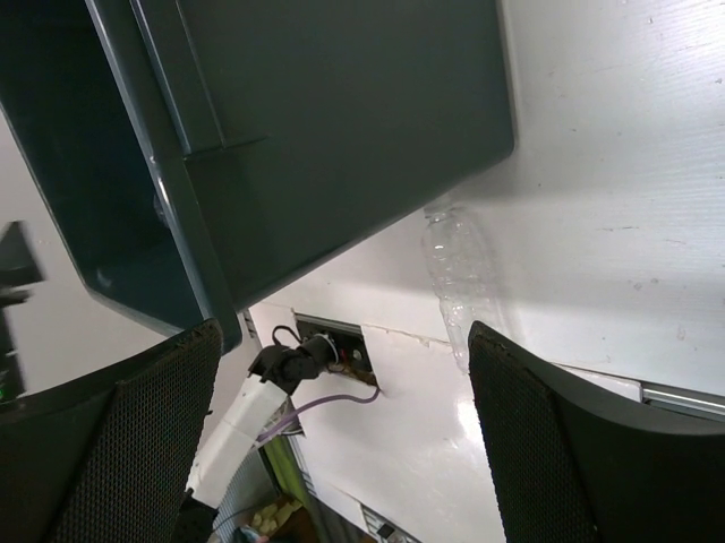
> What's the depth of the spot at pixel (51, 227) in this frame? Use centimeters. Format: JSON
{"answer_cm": 78.4}
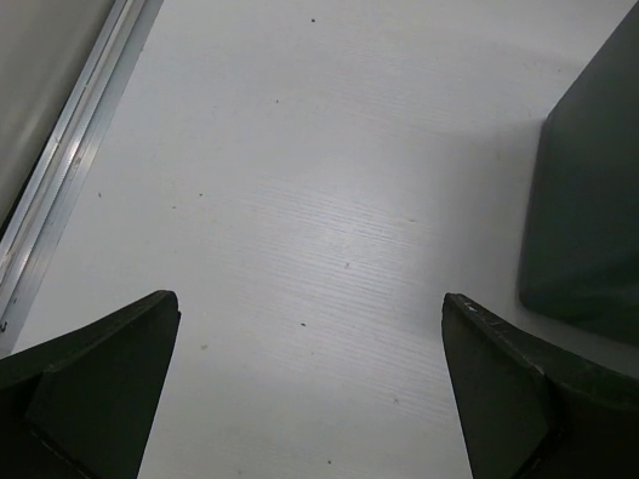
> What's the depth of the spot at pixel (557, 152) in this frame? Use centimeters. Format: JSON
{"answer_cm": 40.6}
